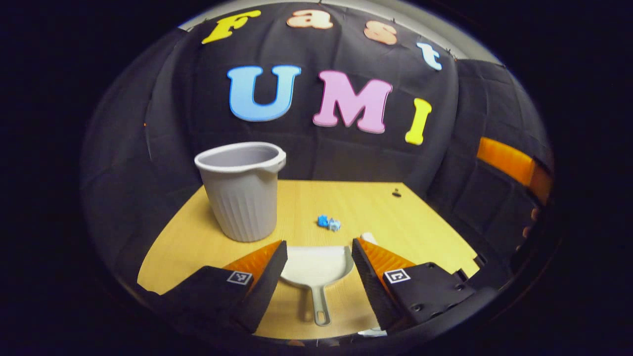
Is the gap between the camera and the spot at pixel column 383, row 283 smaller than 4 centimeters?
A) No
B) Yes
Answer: A
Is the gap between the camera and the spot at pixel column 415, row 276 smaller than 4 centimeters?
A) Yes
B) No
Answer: B
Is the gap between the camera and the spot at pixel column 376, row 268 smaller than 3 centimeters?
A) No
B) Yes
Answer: A
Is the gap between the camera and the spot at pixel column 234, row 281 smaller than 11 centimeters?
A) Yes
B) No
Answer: A
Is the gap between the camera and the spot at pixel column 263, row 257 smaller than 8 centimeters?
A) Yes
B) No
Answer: B
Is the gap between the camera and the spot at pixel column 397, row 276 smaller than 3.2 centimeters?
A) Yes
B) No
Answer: B
